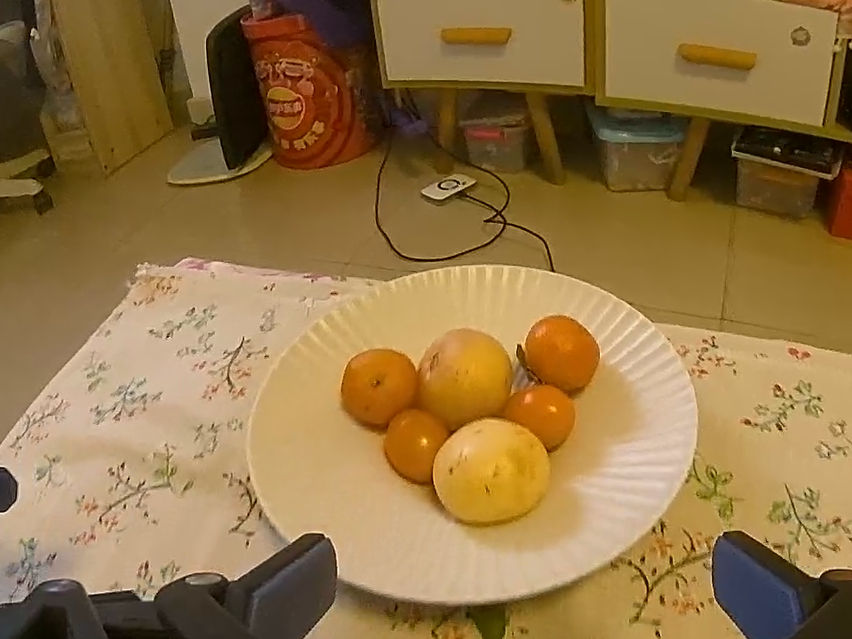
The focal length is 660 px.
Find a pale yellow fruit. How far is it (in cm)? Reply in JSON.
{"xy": [492, 467], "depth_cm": 26.8}
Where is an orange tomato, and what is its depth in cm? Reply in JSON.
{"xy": [541, 407], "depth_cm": 30.4}
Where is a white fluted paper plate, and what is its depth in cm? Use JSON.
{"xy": [319, 472], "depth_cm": 29.1}
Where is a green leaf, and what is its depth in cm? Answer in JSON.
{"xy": [492, 620], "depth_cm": 26.8}
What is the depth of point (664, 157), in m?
1.083
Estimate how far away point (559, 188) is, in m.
1.154
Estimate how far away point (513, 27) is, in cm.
94.6
